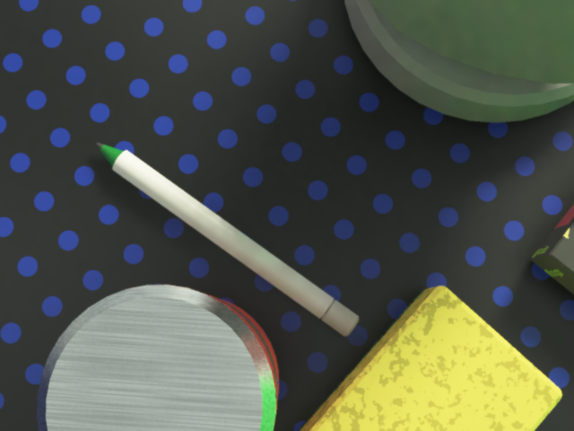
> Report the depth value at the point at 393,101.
363 millimetres
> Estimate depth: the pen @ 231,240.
343 millimetres
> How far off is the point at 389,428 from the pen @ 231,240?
104 millimetres
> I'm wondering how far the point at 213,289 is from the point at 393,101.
120 millimetres
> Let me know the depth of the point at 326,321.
342 millimetres
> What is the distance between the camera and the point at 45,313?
349 millimetres
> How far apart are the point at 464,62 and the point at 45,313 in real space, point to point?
213 millimetres
